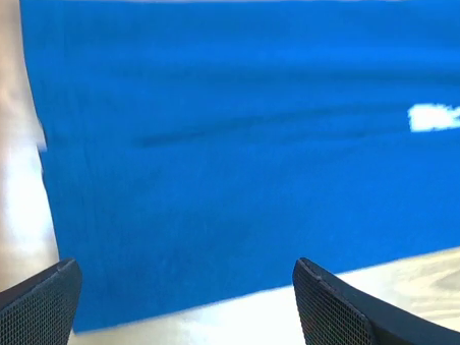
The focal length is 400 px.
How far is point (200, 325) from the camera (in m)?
0.272
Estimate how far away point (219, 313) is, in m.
0.275
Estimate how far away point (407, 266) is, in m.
0.316
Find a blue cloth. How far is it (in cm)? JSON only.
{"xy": [231, 140], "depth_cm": 27.3}
